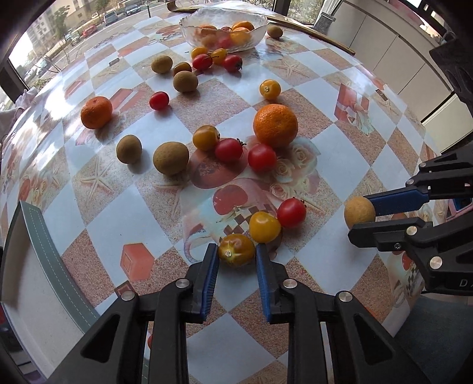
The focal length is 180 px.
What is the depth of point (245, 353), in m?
0.106
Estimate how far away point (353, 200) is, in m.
0.111
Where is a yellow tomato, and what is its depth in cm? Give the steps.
Pixel: (236, 250)
Edge pixels: (218, 250), (254, 250)
Size in the image = 254 − 218 = 36 px
Real size ≈ 2.4 cm
Distance = focal length × real size / size in the image = 180 × 2.4 / 36 = 12.0 cm
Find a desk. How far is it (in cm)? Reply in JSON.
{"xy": [340, 154], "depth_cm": 15.6}
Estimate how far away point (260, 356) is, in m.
0.105
